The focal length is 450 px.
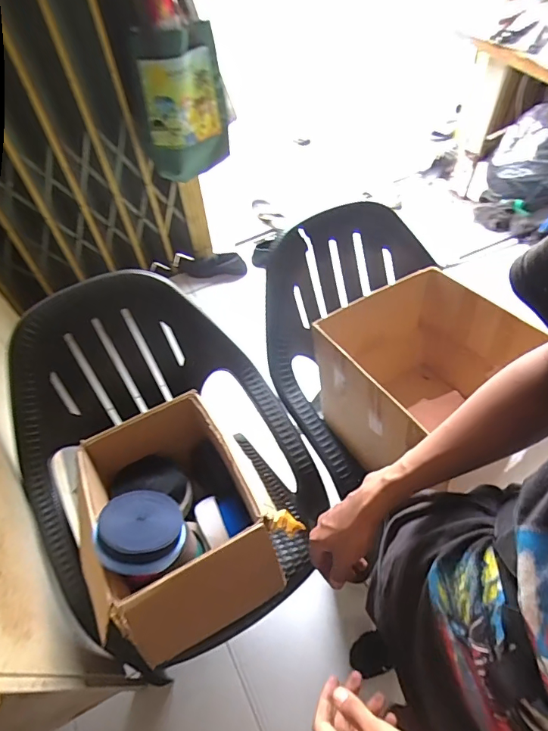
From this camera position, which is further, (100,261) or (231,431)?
(100,261)

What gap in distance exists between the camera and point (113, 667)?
0.990 meters

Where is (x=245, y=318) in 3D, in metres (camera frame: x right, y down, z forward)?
(-0.127, -0.211, 1.996)

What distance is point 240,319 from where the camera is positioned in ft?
6.542

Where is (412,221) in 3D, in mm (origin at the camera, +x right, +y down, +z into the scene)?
(623, -650, 2013)

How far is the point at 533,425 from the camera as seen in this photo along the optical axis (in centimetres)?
41.1

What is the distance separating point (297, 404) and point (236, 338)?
101.1cm

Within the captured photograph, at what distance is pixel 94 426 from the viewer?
40.86 inches

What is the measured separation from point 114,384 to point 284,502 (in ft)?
1.604

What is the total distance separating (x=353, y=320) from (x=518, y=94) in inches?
57.59

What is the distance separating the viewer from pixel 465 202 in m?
2.112

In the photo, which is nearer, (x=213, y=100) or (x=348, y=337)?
(x=348, y=337)

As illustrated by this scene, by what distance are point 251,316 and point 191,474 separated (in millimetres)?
1077

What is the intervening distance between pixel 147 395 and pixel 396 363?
25.34 inches

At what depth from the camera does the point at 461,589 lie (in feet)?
1.247

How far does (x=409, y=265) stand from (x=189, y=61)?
32.53 inches

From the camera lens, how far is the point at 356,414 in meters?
1.068

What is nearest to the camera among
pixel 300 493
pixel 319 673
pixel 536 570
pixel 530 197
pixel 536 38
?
pixel 536 570

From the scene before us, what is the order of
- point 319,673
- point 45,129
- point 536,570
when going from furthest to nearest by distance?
point 45,129 → point 319,673 → point 536,570

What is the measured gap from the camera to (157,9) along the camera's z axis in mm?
1121

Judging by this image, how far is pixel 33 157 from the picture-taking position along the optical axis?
1.311 meters

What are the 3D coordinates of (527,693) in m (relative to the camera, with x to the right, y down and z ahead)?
(0.178, 0.230, 0.313)

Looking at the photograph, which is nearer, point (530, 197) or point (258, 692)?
point (258, 692)
